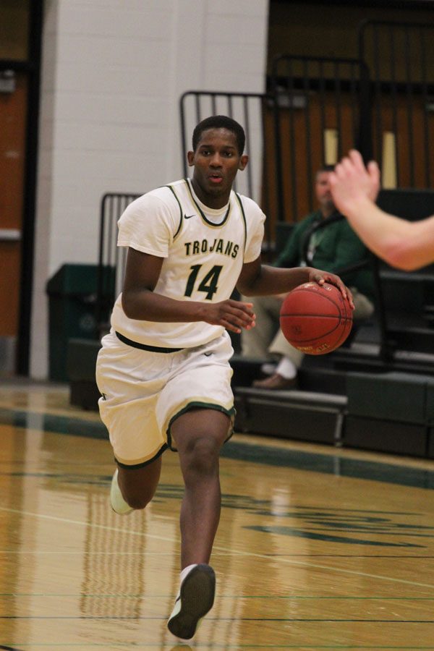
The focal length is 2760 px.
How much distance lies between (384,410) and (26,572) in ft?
27.7

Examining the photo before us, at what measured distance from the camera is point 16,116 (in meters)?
25.7

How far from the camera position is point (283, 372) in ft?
62.6

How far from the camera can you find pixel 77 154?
25.0 metres

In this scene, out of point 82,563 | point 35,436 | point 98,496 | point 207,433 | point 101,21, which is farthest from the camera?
point 101,21

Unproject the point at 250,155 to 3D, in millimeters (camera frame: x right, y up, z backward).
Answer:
(306, 1542, -25094)

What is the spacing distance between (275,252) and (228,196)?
13032 mm

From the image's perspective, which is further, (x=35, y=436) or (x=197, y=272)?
(x=35, y=436)

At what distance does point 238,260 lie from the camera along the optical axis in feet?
29.2

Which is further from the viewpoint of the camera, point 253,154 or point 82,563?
point 253,154

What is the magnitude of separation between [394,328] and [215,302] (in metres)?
10.8

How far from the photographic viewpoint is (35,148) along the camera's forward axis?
1016 inches

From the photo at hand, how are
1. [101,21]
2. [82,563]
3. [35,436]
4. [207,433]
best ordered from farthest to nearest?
[101,21] → [35,436] → [82,563] → [207,433]

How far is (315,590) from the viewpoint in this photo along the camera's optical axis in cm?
883

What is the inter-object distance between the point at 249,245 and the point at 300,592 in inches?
48.1

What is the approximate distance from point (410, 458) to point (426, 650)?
9.85m

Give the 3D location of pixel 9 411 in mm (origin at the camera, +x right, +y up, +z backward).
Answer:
(-1526, -631, -20328)

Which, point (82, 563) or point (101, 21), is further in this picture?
point (101, 21)

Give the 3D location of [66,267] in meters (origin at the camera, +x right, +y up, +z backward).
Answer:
(-1.35, 0.52, -24.81)

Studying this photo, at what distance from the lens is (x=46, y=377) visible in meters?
25.7

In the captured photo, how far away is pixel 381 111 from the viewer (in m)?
27.1

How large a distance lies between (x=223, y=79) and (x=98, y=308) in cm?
343

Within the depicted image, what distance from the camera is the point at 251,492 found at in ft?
44.5
